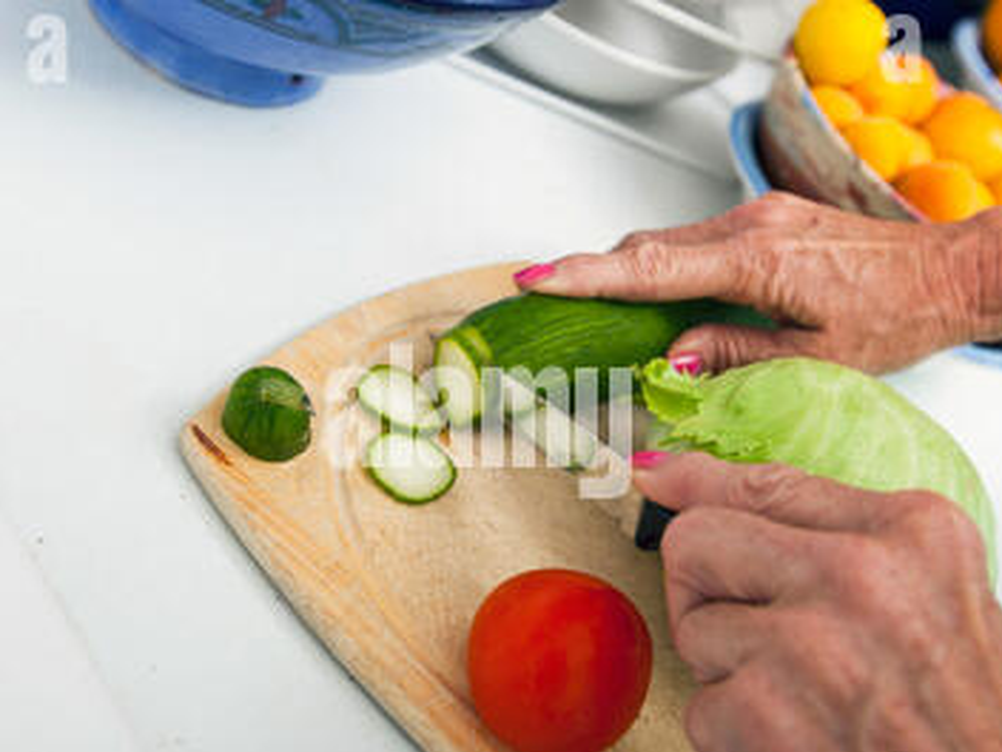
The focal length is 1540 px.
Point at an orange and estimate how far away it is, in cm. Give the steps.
Position in the image: (946, 192)
Edge pixels: (898, 180), (992, 200)
Size in pixels = sqrt((992 - 898)^2 + (200 - 180)^2) = 96 px
Physical size: about 5.3 cm
Distance = focal length * physical size / size in pixels = 1540 * 5.3 / 96 = 85.0 cm
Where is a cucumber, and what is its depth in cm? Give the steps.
Position in the image: (562, 343)
Edge pixels: (436, 366), (770, 320)
Size in pixels = sqrt((770 - 436)^2 + (366 - 320)^2) = 337 px
Physical size: about 16.1 cm
Distance = focal length * physical size / size in pixels = 1540 * 16.1 / 337 = 73.6 cm
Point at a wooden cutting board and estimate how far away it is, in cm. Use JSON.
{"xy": [445, 579], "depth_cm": 67.1}
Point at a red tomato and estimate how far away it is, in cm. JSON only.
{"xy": [559, 665], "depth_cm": 60.0}
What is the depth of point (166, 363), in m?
0.701
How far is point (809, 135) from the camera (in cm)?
87.0
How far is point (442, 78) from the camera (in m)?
0.932
